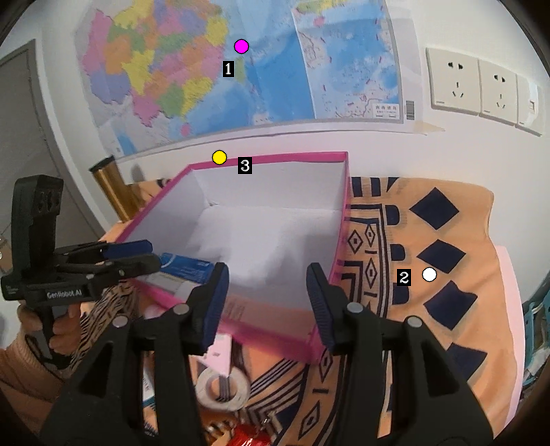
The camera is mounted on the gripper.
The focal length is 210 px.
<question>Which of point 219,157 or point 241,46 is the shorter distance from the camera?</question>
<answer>point 241,46</answer>
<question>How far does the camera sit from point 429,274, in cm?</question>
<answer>20.5</answer>
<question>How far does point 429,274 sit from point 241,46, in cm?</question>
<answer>42.4</answer>
